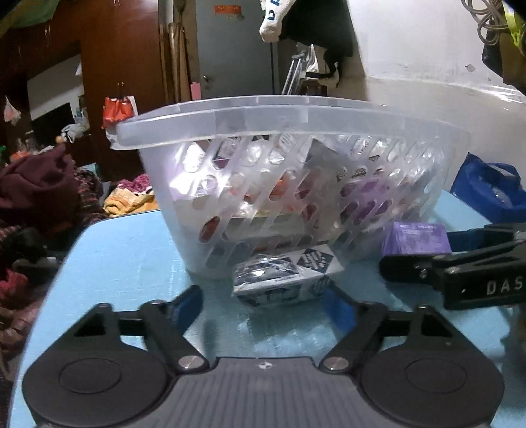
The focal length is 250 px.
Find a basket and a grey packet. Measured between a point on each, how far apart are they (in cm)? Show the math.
Basket: pixel (296, 184), depth ≈ 15.0 cm
Grey packet: pixel (283, 280), depth ≈ 14.4 cm
Gap across the image ≈ 5.9 cm
Depth gap = 15.0 − 14.4 = 0.6 cm
Straight-line distance = √(gap across the image² + depth gap²) = √(5.9² + 0.6²) = 5.9 cm
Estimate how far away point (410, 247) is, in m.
0.155
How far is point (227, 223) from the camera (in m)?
0.162
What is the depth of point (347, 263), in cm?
20.4
